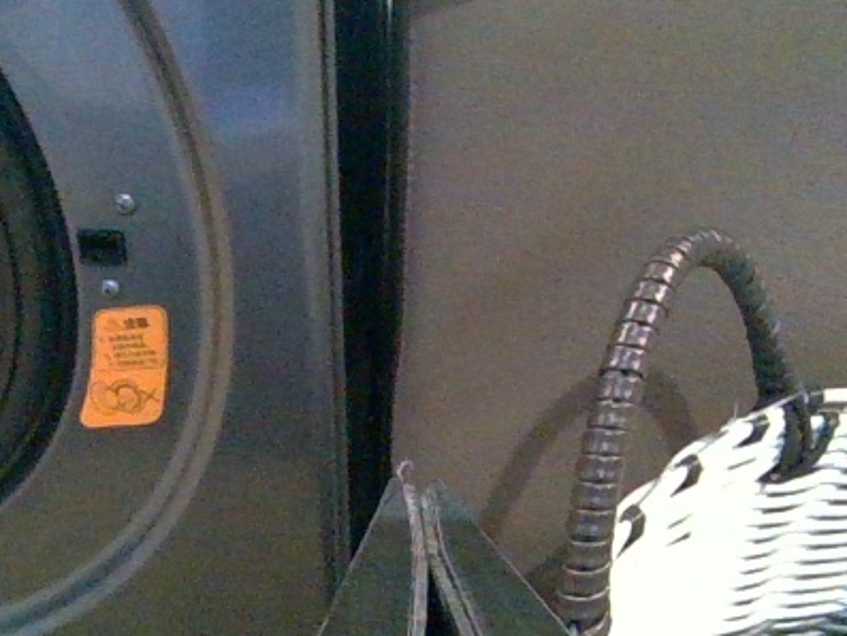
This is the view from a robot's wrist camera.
Which of the dark handle seen at 583,583 or the yellow sticker seen at 126,385 sits with a smaller gap to the image's upper border? the yellow sticker
If the dark handle seen at 583,583 had to be moved to sit on the centre marker, should it go left or right? left
If you covered the half of the photo that does show the part of the basket seen at 805,577, which half would stay visible, left or right? left
If a grasp were aimed at the exact centre of this view, on which side of the gripper would the dark handle seen at 583,583 be, right or left? right
